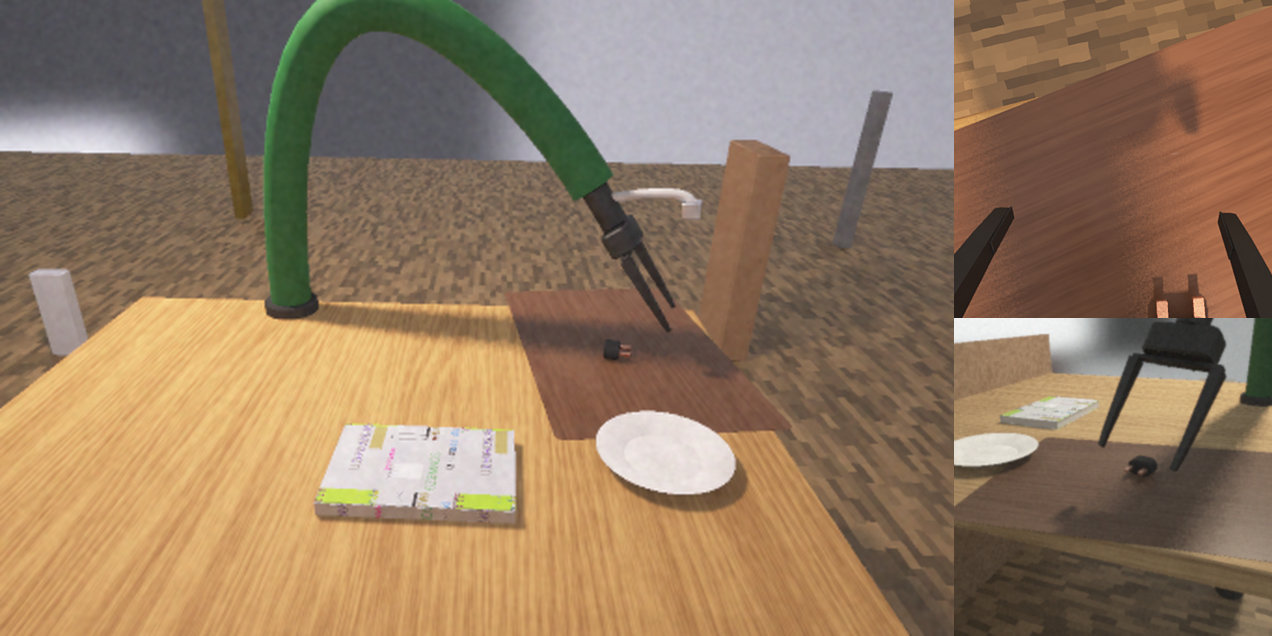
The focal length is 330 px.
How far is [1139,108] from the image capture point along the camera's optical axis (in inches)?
8.62

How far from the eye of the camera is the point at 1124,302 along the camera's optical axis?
0.663 feet

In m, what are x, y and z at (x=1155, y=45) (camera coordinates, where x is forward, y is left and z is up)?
(0.867, -0.112, 0.300)

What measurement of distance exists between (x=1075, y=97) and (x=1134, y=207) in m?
0.083

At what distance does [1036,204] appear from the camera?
0.212 metres

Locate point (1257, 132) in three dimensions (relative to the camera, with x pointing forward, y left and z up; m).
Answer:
(0.215, -0.099, 0.018)

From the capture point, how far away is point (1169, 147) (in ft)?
0.705

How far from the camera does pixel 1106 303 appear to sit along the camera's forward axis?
7.96 inches

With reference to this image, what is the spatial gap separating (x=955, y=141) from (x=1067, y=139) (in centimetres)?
7.1

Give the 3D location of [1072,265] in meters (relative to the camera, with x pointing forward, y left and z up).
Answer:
(0.206, 0.025, -0.067)

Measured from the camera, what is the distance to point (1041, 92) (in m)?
0.855

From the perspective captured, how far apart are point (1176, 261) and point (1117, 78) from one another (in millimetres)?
127

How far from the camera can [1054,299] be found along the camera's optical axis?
0.203 m

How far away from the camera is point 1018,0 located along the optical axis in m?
0.891

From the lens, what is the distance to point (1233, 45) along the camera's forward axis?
0.224m
